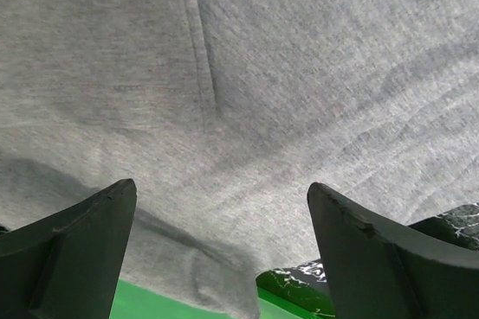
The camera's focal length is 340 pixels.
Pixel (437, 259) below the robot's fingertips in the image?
yes
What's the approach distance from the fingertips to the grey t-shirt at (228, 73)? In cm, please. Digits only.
3.0
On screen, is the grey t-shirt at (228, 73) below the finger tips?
no
